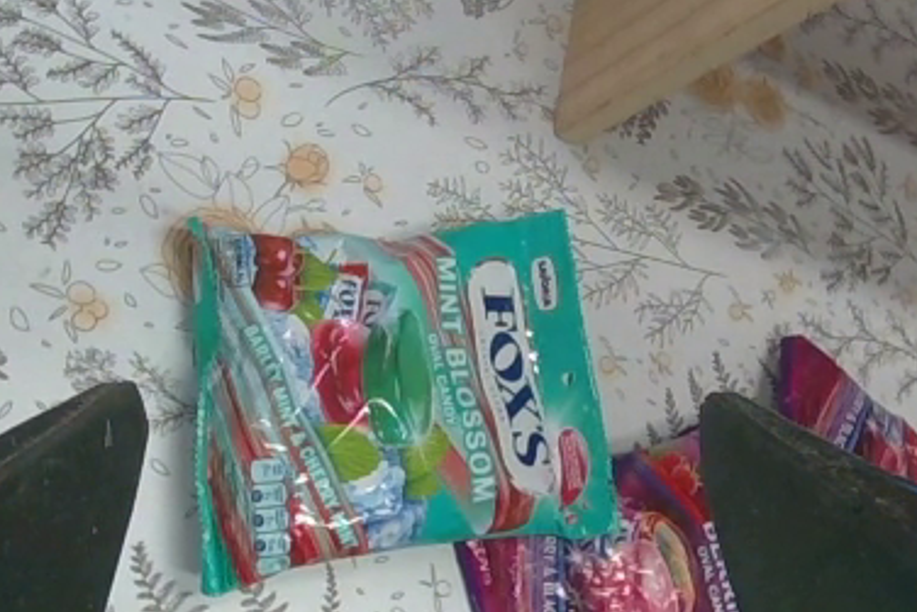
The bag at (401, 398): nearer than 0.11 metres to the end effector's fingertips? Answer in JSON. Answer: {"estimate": false}
